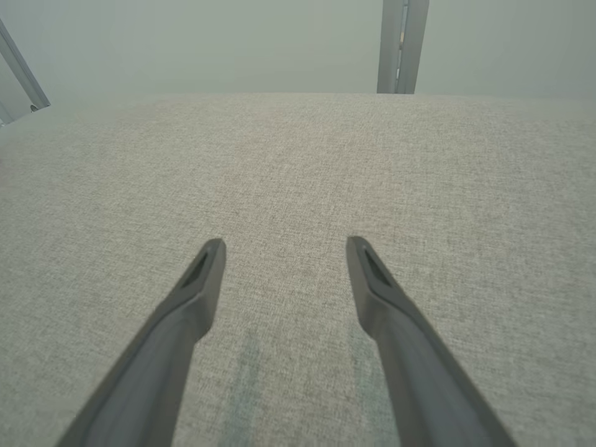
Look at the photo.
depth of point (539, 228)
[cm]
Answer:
17.1 centimeters.
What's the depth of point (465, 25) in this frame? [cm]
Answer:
53.5 centimeters.
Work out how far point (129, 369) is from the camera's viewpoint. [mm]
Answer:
61 millimeters.
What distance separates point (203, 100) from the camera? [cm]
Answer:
38.1 centimeters.
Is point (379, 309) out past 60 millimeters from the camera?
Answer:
Yes.
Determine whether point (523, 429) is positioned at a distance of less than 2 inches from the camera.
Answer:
No.
